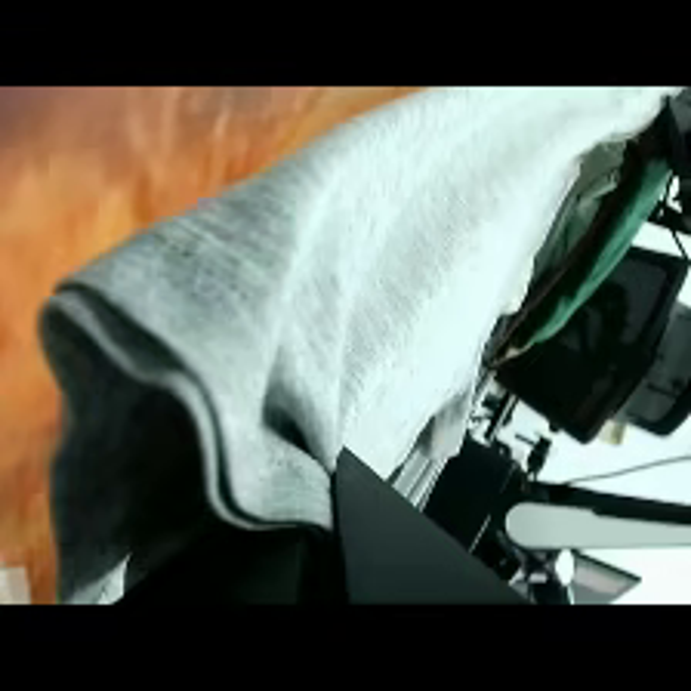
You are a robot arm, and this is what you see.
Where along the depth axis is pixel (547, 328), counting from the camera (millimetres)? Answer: 997mm
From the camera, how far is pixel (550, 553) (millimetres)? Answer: 853mm
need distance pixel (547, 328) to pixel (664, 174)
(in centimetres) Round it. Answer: 25cm
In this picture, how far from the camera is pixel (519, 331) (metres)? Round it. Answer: 1.00m
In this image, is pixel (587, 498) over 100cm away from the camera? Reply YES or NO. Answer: NO
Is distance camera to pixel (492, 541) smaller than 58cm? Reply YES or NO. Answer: NO
